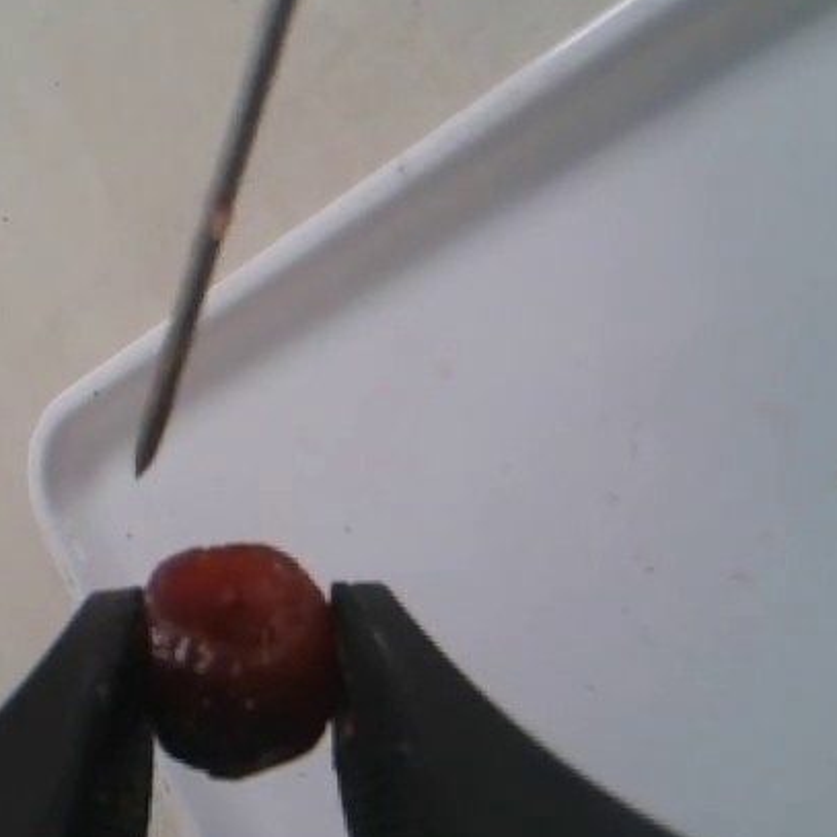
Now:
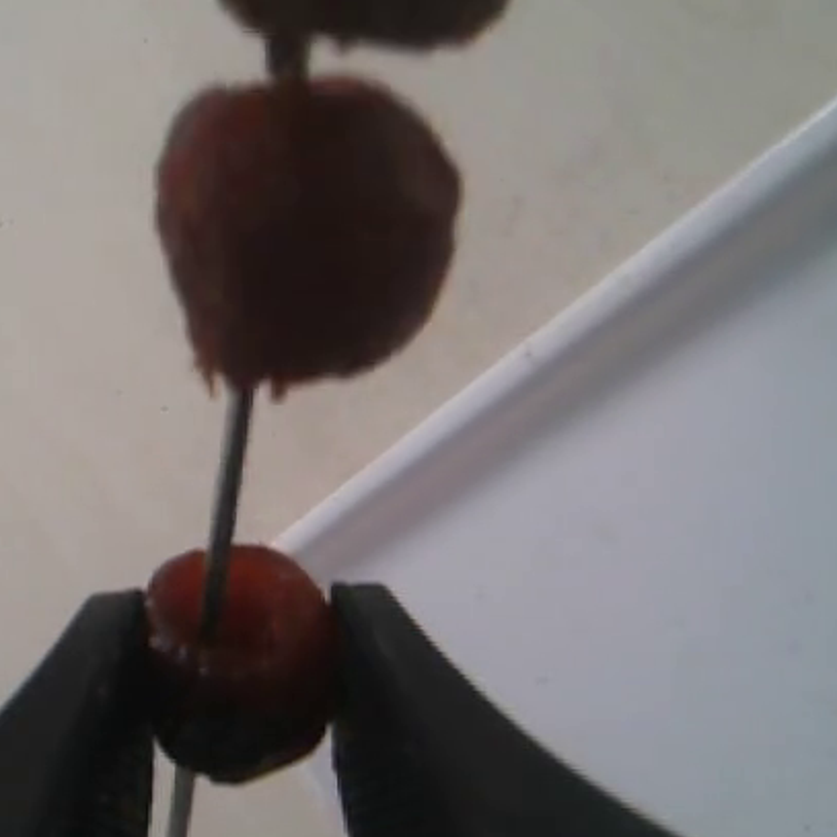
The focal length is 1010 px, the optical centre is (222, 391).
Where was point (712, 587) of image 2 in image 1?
[537, 427]
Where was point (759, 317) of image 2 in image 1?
[635, 147]
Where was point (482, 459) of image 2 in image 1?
[335, 283]
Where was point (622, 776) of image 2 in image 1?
[415, 620]
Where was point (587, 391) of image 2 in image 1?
[453, 215]
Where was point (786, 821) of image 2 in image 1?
[566, 668]
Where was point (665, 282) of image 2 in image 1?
[551, 98]
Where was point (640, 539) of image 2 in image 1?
[477, 376]
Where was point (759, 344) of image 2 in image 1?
[629, 175]
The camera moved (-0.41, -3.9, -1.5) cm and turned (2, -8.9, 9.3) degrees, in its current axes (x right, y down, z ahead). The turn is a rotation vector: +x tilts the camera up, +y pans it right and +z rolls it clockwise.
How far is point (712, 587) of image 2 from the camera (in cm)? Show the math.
In image 1: (537, 427)
Lens distortion: small
Without the rotation = (537, 427) rotated by (-2, 8.9, -9.3) degrees = (724, 398)
Disparity in y = 398 - 587 = -189 px
Pixels from centre = 398 - 391 = 7 px
Depth = (focal length * move down - pixels from centre * move ahead) / disparity = (1010 * (-3.9) - 7 * (-1.5)) / (-189) = (-3939 - (-10.5)) / (-189) = -3928.5 / (-189) = 20.8 cm
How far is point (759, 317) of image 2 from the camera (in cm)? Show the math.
In image 1: (635, 147)
Lens distortion: small
Without the rotation = (635, 147) rotated by (-2, 8.9, -9.3) degrees = (780, 86)
Disparity in y = 86 - 317 = -231 px
Pixels from centre = 86 - 391 = -305 px
Depth = (focal length * move down - pixels from centre * move ahead) / disparity = (1010 * (-3.9) - (-305) * (-1.5)) / (-231) = (-3939 - 457.5) / (-231) = -4396.5 / (-231) = 19.0 cm
